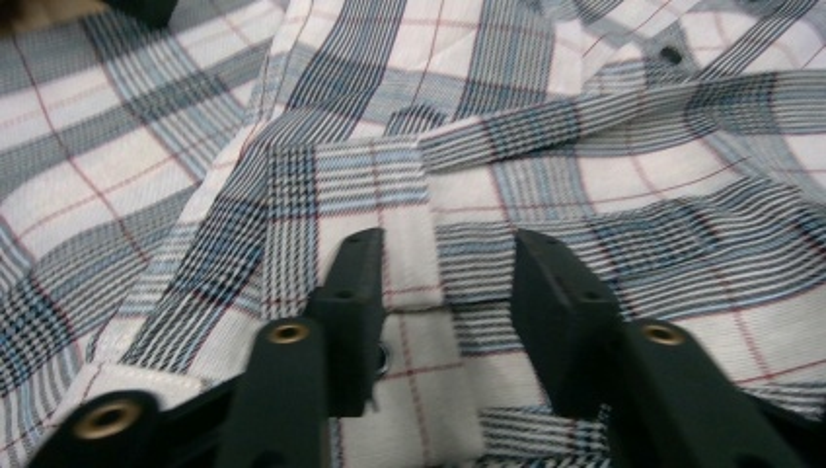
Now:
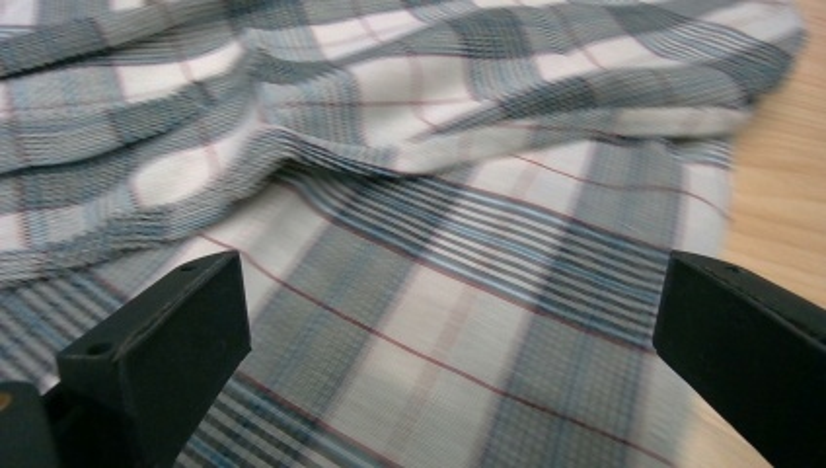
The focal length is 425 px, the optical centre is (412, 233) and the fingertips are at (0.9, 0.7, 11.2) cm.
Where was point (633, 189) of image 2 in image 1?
out of view
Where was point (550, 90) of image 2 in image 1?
out of view
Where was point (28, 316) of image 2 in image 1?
out of view
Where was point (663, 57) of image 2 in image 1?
out of view
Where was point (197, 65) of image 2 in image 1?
[652, 165]
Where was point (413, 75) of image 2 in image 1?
out of view
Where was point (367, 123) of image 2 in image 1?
out of view
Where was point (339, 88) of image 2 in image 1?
out of view
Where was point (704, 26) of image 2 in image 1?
out of view
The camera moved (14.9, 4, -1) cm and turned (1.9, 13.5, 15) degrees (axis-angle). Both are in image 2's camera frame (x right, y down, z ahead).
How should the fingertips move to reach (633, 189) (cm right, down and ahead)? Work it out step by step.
Match in image 1: out of view, so can't triangulate
Depth ≈ 15.6 cm
Right of the camera = (x − centre x) × depth ÷ focal length = (633 − 412) × 15.6 ÷ 425 = 8.1 cm
Down from the camera = (y − centre y) × depth ÷ focal length = (189 − 233) × 15.6 ÷ 425 = -1.6 cm
Offset = (right, down, depth) − fingertips = (8.1, -1.6, 15.6) − (0.9, 0.7, 11.2) = (7.2, -2.3, 4.4) cm
Between the fingers? no
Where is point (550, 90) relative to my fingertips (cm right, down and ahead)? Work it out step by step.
Match in image 1: out of view, so can't triangulate
Depth ≈ 17.2 cm
Right of the camera = (x − centre x) × depth ÷ focal length = (550 − 412) × 17.2 ÷ 425 = 5.6 cm
Down from the camera = (y − centre y) × depth ÷ focal length = (90 − 233) × 17.2 ÷ 425 = -5.8 cm
Offset = (right, down, depth) − fingertips = (5.6, -5.8, 17.2) − (0.9, 0.7, 11.2) = (4.7, -6.5, 6.0) cm
Between the fingers? no
